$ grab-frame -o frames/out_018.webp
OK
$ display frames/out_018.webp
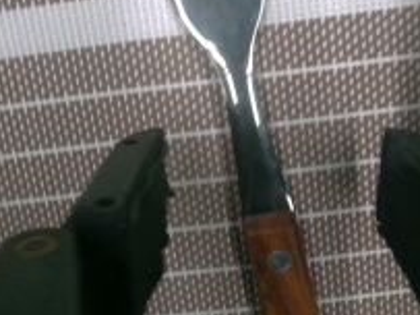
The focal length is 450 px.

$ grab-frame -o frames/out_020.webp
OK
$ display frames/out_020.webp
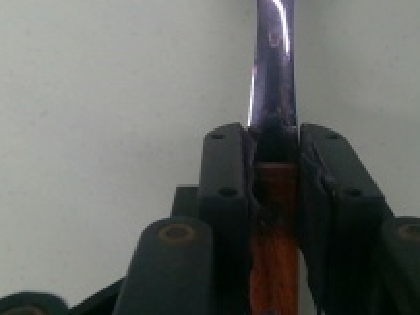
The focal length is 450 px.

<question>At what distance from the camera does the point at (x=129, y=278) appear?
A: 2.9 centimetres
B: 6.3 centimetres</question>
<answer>B</answer>
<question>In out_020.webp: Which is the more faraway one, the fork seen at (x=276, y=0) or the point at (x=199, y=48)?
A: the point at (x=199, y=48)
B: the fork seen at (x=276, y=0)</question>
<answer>A</answer>
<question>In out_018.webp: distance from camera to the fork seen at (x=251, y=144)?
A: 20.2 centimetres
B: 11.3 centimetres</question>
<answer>B</answer>
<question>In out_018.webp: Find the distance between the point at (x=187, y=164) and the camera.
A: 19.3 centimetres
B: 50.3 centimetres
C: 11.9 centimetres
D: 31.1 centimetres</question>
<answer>C</answer>
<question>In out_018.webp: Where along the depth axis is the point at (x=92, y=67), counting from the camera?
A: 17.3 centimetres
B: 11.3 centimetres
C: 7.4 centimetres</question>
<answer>B</answer>
